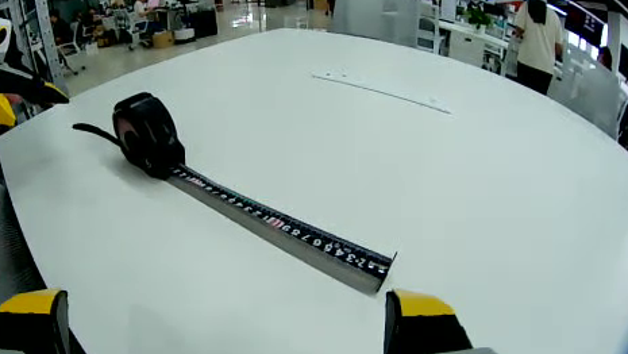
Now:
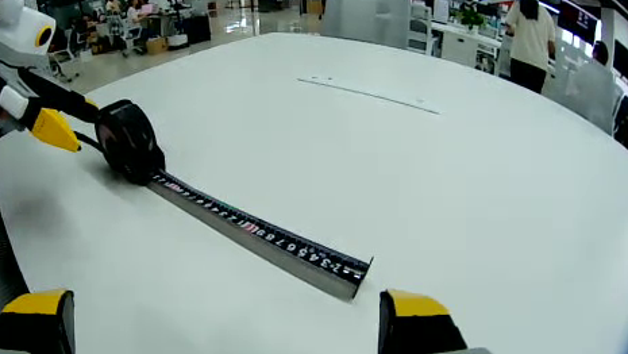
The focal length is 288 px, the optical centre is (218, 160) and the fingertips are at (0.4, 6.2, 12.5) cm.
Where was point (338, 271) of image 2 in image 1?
[363, 265]
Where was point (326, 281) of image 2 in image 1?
[350, 276]
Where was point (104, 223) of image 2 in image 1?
[122, 217]
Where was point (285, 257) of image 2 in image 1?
[311, 252]
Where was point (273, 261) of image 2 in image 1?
[298, 255]
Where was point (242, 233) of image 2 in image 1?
[267, 228]
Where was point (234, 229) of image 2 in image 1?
[258, 223]
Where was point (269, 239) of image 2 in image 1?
[295, 235]
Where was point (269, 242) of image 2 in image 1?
[295, 237]
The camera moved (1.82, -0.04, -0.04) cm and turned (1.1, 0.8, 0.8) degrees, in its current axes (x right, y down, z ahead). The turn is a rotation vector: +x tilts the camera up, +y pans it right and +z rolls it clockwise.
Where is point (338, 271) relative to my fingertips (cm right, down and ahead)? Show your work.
Same point in image 1: (363, 265)
Lens distortion: too large to triangulate
Estimated depth ~ 17.8 cm
Right of the camera ~ 8.4 cm
Down from the camera ~ 7.7 cm
From the fingertips = (right, down, depth) - fingertips = (8.4, 7.7, 17.8) - (0.4, 6.2, 12.5) = (8.0, 1.5, 5.3) cm
Is that point where the fingertips would close? no
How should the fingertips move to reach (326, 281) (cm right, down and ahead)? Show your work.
Same point in image 1: (350, 276)
Lens distortion: too large to triangulate
Estimated depth ~ 18.5 cm
Right of the camera ~ 7.8 cm
Down from the camera ~ 8.8 cm
From the fingertips = (right, down, depth) - fingertips = (7.8, 8.8, 18.5) - (0.4, 6.2, 12.5) = (7.4, 2.6, 6.0) cm
Is that point where the fingertips would close? no
